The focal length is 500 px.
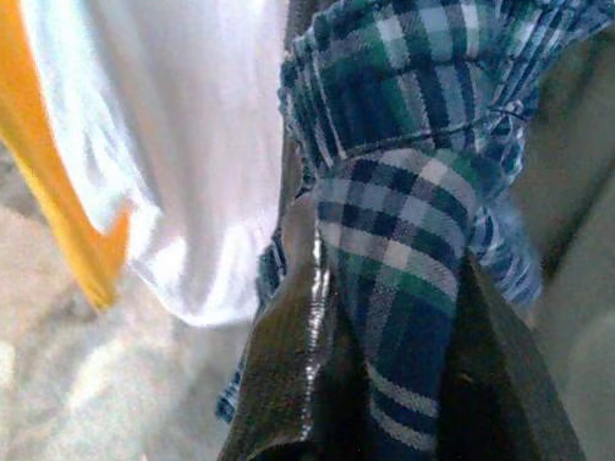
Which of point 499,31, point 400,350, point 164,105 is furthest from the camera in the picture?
point 164,105

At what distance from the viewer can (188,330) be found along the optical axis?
34.72 inches

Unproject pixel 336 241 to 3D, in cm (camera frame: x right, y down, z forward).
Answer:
(0.4, 0.1, 6.7)

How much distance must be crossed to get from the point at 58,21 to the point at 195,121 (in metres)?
0.153

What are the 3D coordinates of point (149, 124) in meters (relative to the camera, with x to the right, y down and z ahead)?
(-0.150, -0.102, 0.480)

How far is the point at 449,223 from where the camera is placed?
65 mm

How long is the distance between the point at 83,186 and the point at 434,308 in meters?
0.508

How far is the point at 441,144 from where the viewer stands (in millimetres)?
71

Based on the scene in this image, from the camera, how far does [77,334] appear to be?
0.886m

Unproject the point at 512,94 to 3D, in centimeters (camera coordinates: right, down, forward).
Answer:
(4.2, -2.8, 9.9)

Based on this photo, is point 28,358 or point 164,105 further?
point 28,358

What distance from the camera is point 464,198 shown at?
68 millimetres

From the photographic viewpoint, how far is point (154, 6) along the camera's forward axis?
1.400ft

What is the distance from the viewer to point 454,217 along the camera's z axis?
0.215 feet

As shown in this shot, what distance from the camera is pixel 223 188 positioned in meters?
0.617

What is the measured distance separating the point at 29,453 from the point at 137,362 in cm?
18.8

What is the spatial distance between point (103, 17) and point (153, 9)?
4.2 cm

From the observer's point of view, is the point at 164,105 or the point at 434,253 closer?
the point at 434,253

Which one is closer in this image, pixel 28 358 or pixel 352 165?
pixel 352 165

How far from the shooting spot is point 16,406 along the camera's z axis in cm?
82.4

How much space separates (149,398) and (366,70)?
0.842 m

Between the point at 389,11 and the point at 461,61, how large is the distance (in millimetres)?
13

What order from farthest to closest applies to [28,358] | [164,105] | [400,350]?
1. [28,358]
2. [164,105]
3. [400,350]
